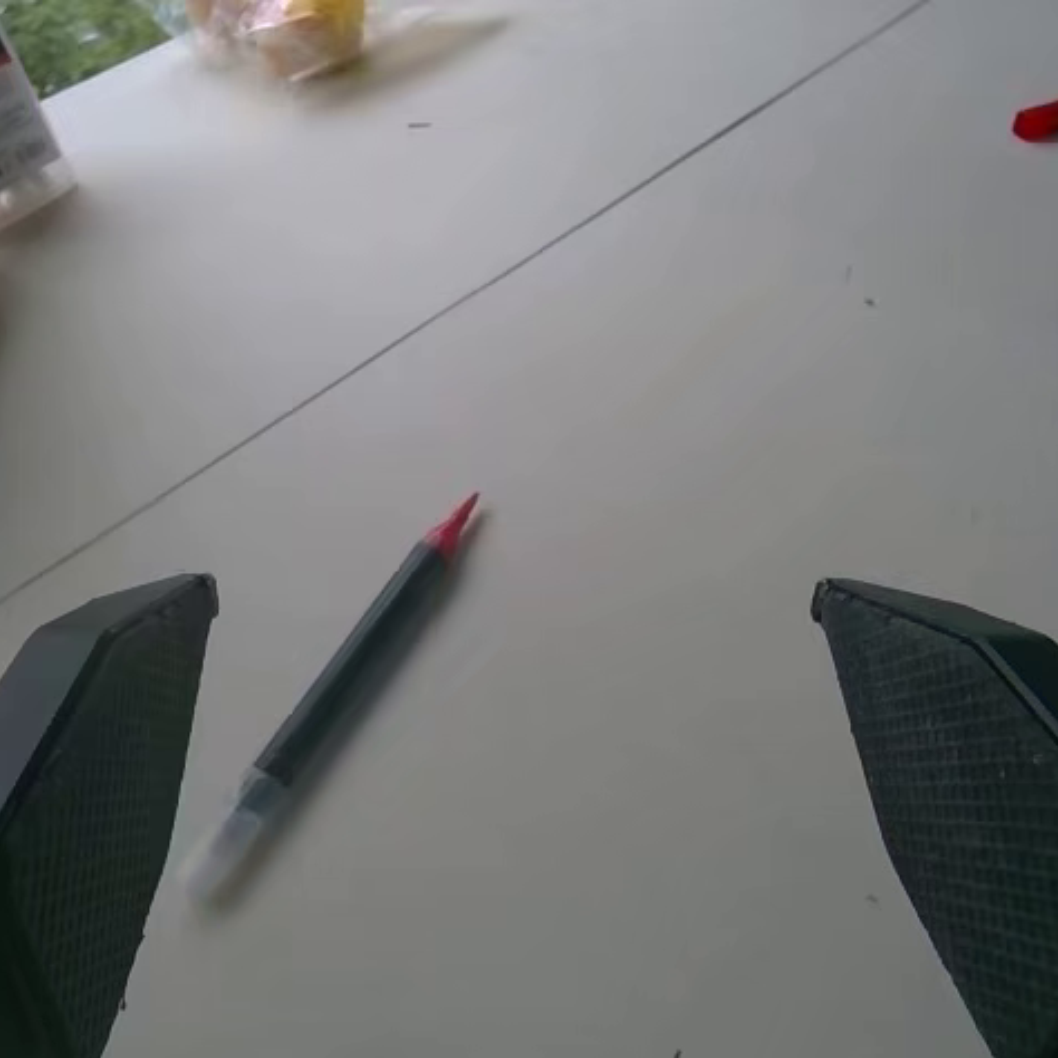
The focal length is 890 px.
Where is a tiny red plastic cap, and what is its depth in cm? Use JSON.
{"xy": [1043, 121], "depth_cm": 30.4}
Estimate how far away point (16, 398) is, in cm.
31.9
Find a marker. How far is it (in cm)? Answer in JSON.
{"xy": [402, 603], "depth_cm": 22.5}
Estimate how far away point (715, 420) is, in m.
0.248
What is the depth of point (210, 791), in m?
0.203
